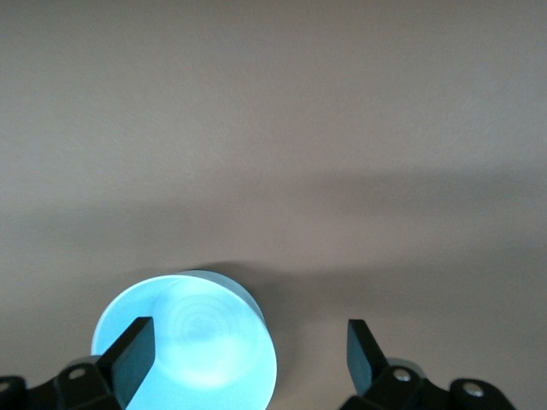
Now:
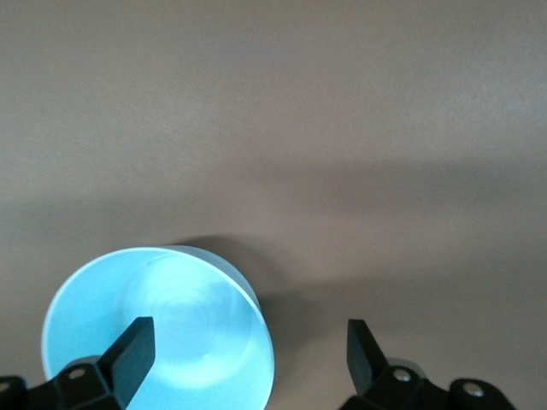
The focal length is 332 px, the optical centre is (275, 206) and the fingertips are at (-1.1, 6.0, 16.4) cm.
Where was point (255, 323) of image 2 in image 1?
[260, 332]
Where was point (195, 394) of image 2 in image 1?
[210, 395]
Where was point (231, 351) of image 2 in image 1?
[240, 356]
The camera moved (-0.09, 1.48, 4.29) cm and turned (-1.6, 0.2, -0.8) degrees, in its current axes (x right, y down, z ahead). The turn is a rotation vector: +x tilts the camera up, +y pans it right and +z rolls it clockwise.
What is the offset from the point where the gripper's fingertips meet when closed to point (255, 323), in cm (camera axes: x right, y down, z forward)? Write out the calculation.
Match in image 1: (260, 332)
Lens distortion: small
Without the rotation = (260, 332) rotated by (1.6, -0.2, 0.8) degrees = (257, 321)
Disparity in x = 257 − 255 = 2 px, too small to triangulate
Estimated depth ≈ 19.8 cm
Right of the camera = (x − centre x) × depth ÷ focal length = (255 − 275) × 19.8 ÷ 332 = -1.2 cm
Down from the camera = (y − centre y) × depth ÷ focal length = (323 − 206) × 19.8 ÷ 332 = 7.0 cm
Offset = (right, down, depth) − fingertips = (-1.2, 7.0, 19.8) − (-1.1, 6.0, 16.4) = (-0.1, 1.0, 3.4) cm
Between the fingers? no
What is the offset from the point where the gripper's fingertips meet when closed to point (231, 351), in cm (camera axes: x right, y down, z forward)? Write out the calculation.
Match in image 1: (240, 356)
Lens distortion: small
Without the rotation = (240, 356) rotated by (1.6, -0.2, 0.8) degrees = (237, 345)
Disparity in x = 237 − 231 = 6 px, too small to triangulate
Estimated depth ≈ 20.3 cm
Right of the camera = (x − centre x) × depth ÷ focal length = (231 − 275) × 20.3 ÷ 332 = -2.7 cm
Down from the camera = (y − centre y) × depth ÷ focal length = (351 − 206) × 20.3 ÷ 332 = 8.9 cm
Offset = (right, down, depth) − fingertips = (-2.7, 8.9, 20.3) − (-1.1, 6.0, 16.4) = (-1.6, 2.9, 3.9) cm
Between the fingers? no
